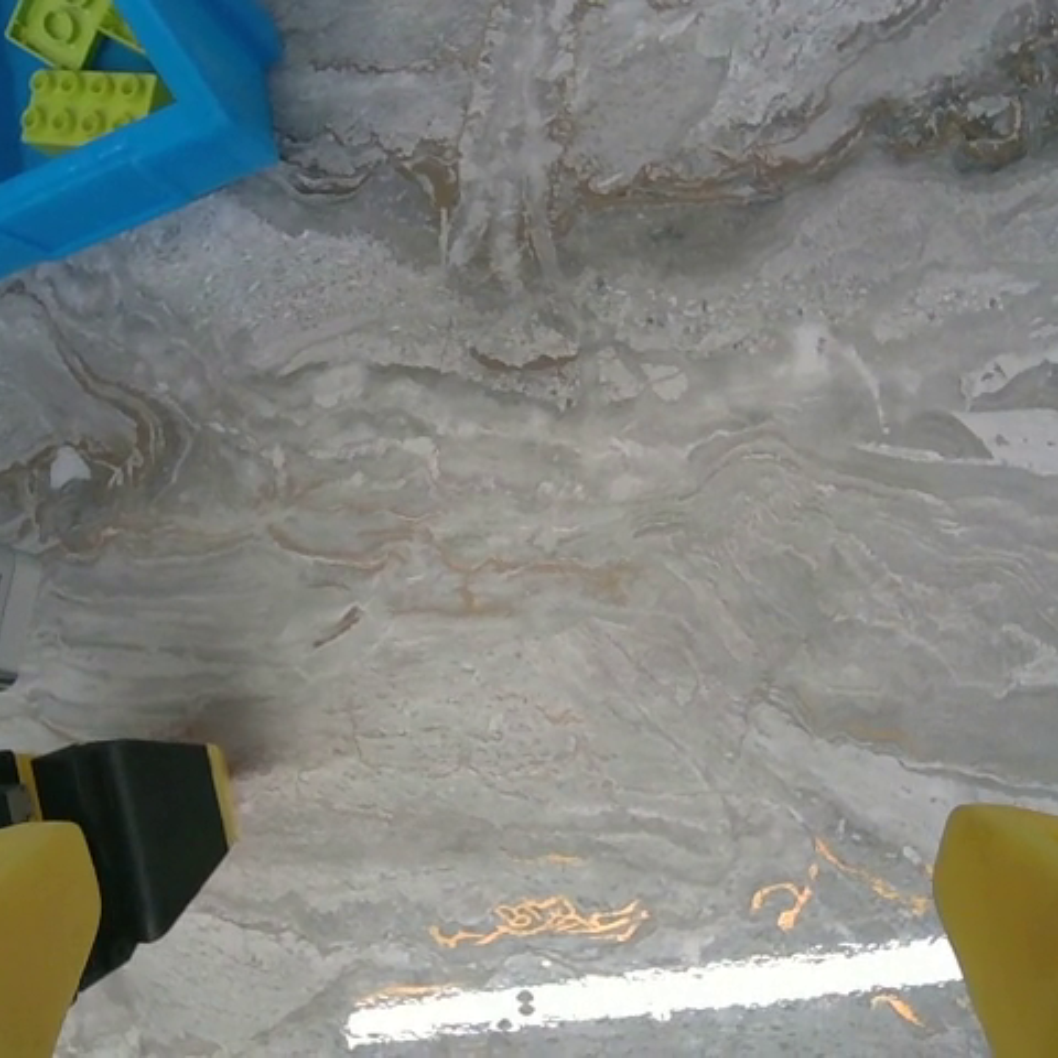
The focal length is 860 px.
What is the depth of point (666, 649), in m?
0.284
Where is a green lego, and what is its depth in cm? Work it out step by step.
Pixel: (69, 45)
Endpoints: (7, 35), (98, 35)
Span in the image = 98 - 7 = 91 px
Actual span ≈ 4.0 cm
Distance = focal length * actual span / span in the image = 860 * 4.0 / 91 = 37.8 cm
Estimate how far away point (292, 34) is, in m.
0.352
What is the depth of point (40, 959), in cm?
8.4
